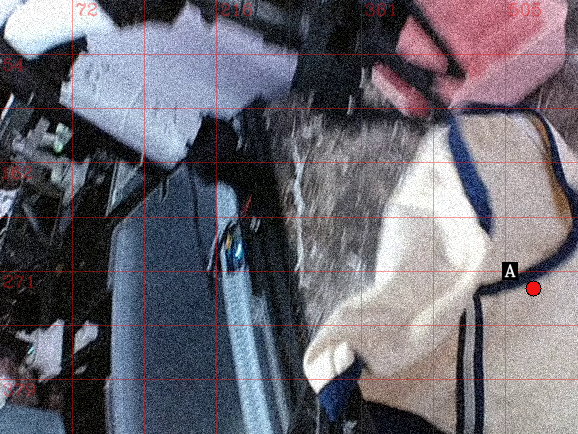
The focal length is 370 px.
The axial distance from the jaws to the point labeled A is 169 millimeters.
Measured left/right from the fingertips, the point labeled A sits 175 millimeters right.
